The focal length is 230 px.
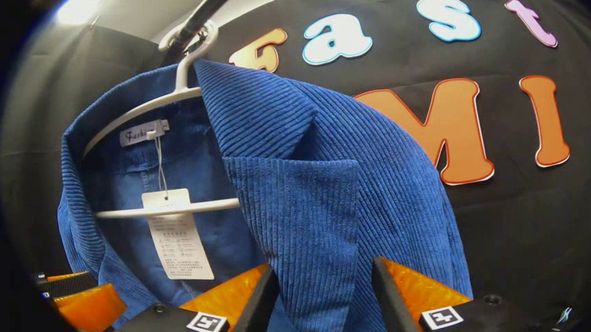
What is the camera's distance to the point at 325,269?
0.132 meters

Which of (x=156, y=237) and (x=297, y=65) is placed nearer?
(x=156, y=237)

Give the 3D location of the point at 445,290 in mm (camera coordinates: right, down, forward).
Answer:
(75, 73, 76)

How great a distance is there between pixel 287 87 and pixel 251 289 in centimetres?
15.7

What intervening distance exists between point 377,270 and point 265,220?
0.080m

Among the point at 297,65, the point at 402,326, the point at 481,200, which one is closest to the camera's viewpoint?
the point at 402,326

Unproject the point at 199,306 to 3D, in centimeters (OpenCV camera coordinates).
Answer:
(-5.5, 8.5, 8.8)

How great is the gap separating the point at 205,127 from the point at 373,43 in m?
0.657

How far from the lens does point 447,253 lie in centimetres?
13.8

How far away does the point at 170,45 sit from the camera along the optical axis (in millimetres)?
166

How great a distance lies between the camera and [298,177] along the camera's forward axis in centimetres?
13.5

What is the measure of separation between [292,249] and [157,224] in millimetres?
131

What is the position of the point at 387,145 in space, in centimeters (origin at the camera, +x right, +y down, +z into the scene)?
(7.0, -1.8, 15.7)

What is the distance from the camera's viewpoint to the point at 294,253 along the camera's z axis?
12.8cm

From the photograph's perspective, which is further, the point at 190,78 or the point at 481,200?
the point at 481,200

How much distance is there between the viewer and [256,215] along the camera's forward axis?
0.419ft

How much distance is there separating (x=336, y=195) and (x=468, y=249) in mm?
639

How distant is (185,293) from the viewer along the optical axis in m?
0.175

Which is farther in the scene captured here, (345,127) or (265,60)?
(265,60)

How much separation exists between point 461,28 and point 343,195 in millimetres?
781

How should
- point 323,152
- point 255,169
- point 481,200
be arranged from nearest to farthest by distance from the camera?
point 255,169 → point 323,152 → point 481,200

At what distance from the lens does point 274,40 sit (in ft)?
2.368

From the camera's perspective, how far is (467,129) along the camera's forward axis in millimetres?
462
